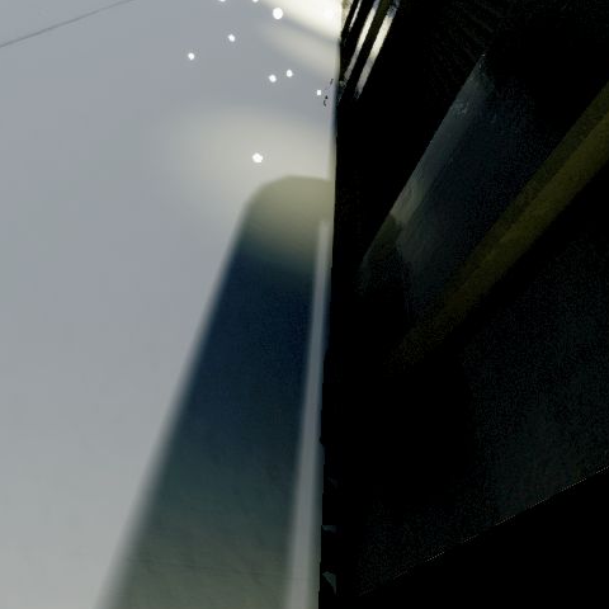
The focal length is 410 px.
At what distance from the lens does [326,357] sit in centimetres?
397

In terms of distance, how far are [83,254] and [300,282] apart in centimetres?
212

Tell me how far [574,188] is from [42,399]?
11.2 feet

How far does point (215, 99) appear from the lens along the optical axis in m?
7.13

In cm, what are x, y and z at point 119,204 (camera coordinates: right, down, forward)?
(-195, -109, 452)

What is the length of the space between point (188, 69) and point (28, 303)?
611 cm

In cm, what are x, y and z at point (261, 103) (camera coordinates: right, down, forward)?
(-79, -392, 777)

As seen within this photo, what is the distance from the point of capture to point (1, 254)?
3.64 meters

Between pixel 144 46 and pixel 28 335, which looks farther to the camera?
pixel 144 46

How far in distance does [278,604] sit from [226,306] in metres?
2.39

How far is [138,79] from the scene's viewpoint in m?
6.64

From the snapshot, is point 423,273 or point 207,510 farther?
point 207,510

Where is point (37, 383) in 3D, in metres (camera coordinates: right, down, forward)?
(-1.83, 0.53, 3.04)

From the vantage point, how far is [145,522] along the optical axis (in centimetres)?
271

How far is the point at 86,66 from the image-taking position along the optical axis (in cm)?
633

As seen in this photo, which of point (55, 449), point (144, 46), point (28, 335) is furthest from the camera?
point (144, 46)

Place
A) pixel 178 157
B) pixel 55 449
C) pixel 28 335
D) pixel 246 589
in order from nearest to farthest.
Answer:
pixel 246 589 < pixel 55 449 < pixel 28 335 < pixel 178 157

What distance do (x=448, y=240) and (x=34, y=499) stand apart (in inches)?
112

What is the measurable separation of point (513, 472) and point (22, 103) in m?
6.36

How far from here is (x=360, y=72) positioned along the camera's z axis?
27.7 ft

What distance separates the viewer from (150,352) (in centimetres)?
349

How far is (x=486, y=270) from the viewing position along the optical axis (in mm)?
1976

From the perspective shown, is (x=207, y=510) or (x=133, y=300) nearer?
(x=207, y=510)
